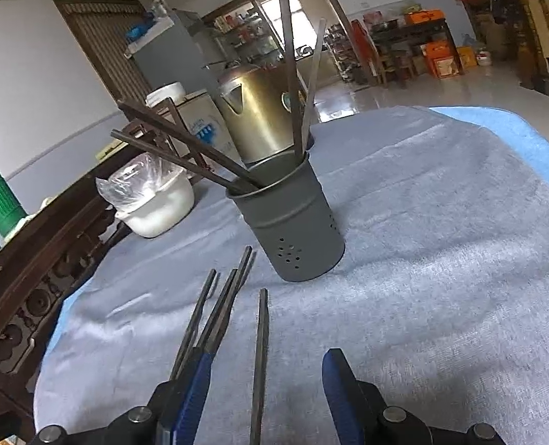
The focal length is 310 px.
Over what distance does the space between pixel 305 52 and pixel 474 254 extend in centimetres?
488.7

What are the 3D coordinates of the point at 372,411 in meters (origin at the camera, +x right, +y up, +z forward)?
(0.028, -0.051, 0.072)

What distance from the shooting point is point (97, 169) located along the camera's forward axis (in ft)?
2.476

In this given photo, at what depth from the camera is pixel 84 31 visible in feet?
7.028

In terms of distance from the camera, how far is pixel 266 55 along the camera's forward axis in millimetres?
4182

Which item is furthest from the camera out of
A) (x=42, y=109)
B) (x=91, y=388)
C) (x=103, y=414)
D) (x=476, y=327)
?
(x=42, y=109)

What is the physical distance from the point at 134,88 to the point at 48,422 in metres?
3.035

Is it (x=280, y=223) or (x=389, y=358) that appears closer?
(x=389, y=358)

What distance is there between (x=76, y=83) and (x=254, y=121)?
7.441ft

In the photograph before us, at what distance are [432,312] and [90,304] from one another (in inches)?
20.88

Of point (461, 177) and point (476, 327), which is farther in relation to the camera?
point (461, 177)

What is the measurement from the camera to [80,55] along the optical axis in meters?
2.051

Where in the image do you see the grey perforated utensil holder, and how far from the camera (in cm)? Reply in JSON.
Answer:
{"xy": [293, 224], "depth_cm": 25.3}

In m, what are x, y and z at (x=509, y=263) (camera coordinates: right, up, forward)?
(0.176, -0.022, 0.186)

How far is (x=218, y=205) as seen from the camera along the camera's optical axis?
57.1 cm

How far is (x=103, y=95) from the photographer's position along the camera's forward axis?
221.1 centimetres

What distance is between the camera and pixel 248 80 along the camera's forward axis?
1.800 ft

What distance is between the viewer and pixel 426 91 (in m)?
2.866
